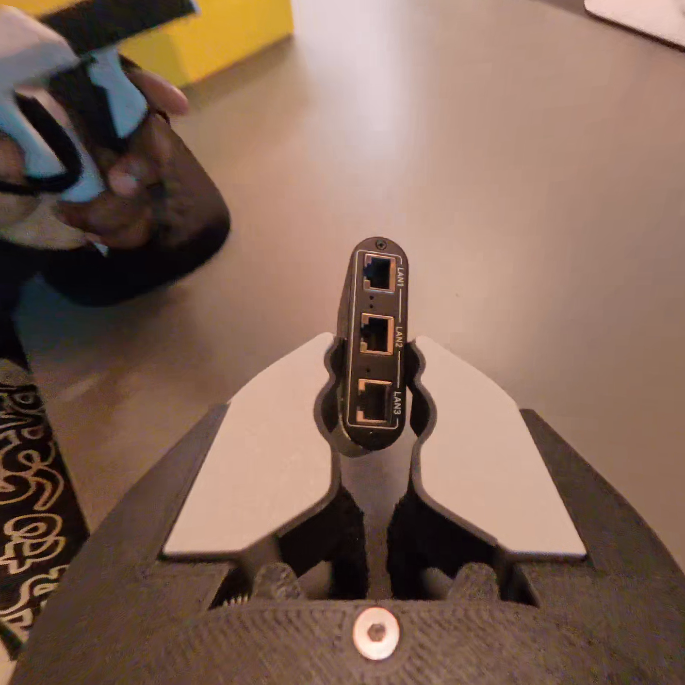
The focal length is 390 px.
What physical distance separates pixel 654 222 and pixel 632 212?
15 millimetres

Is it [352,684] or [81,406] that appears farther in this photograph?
[81,406]

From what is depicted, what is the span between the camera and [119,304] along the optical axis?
10.59 inches

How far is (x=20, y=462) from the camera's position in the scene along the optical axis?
232mm

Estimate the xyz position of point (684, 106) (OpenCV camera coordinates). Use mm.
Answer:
(273, -186, 297)

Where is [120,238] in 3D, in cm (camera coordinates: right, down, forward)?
(-12.9, -6.0, 24.8)

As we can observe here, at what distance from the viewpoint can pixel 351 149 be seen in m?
0.325

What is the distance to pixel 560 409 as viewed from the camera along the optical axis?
0.188m

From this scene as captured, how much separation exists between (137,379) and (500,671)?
0.236 m

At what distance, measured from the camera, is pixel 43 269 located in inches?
11.57

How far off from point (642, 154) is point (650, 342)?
0.167m

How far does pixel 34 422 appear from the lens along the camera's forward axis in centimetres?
25.0

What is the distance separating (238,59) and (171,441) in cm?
39.6

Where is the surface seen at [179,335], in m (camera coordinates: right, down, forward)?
(-0.097, -0.003, 0.248)

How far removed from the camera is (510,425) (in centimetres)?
8.5

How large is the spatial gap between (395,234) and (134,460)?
205 millimetres

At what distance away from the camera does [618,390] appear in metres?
0.188

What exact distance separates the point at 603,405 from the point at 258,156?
0.308 m

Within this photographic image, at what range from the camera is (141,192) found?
0.765ft
